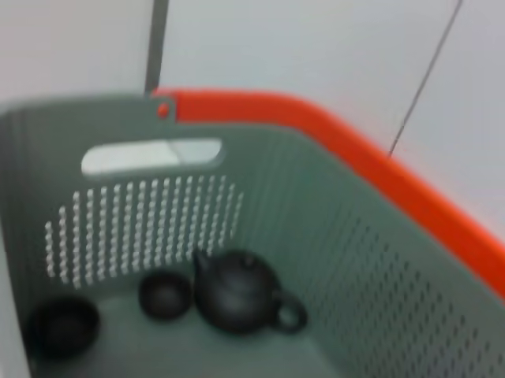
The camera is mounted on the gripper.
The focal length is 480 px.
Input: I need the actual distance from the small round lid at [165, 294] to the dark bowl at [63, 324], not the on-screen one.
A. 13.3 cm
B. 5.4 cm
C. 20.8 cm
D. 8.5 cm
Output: D. 8.5 cm
